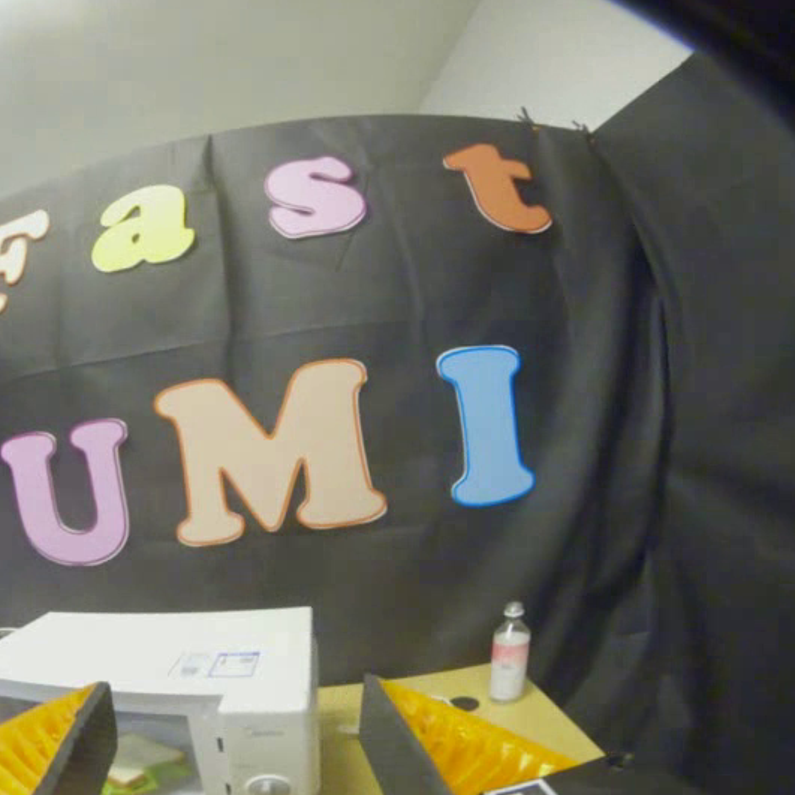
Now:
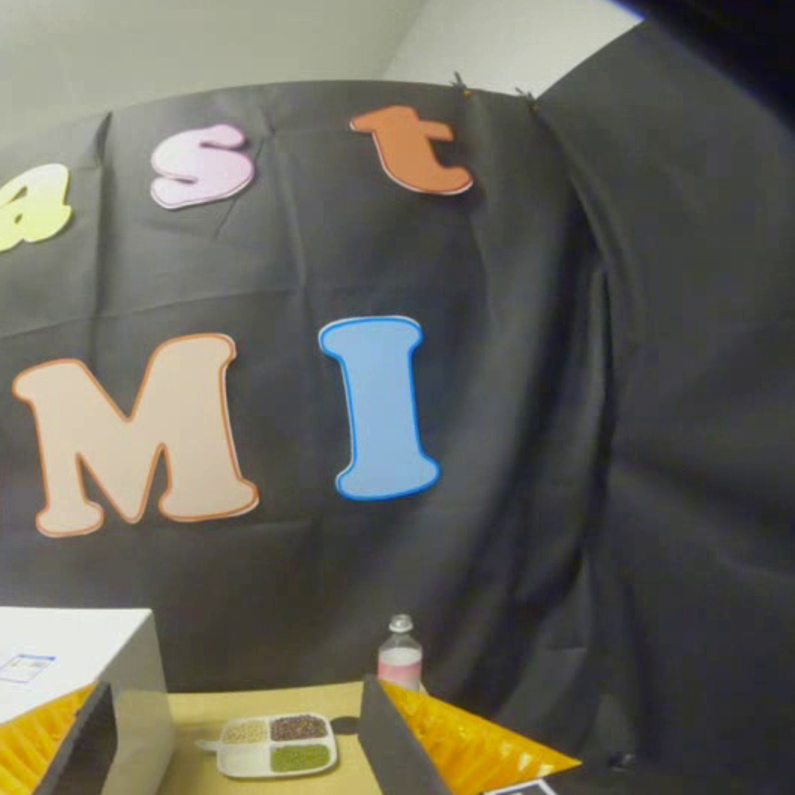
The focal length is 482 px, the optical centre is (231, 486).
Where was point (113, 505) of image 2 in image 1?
[253, 515]
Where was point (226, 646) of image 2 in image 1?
[354, 641]
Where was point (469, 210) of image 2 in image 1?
[549, 245]
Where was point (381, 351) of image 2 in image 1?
[487, 376]
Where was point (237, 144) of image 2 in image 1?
[345, 177]
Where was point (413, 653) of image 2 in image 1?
[523, 636]
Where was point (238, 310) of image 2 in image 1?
[365, 338]
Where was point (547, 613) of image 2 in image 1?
[617, 603]
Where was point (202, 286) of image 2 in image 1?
[331, 314]
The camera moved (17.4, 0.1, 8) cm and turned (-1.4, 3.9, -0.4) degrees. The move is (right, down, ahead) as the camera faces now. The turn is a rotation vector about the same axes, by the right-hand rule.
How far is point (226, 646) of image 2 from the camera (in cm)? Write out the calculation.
In image 1: (354, 641)
Lens distortion: too large to triangulate
Depth by eye ≈ 76.2 cm
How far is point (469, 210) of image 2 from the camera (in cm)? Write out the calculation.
In image 1: (549, 245)
Lens distortion: too large to triangulate
Depth by eye ≈ 67.3 cm
